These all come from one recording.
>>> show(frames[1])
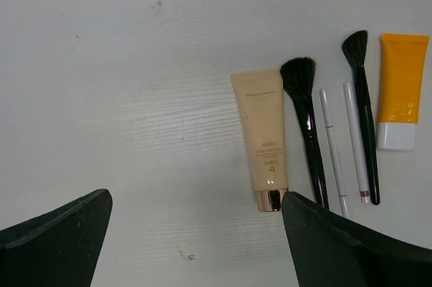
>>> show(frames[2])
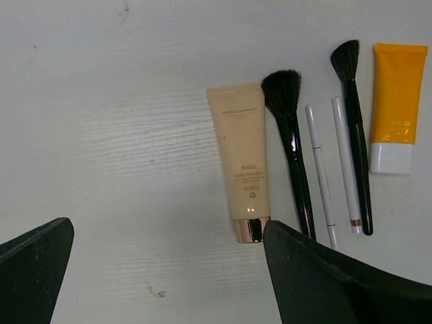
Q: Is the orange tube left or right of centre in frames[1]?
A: Right.
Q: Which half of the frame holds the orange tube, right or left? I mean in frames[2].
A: Right.
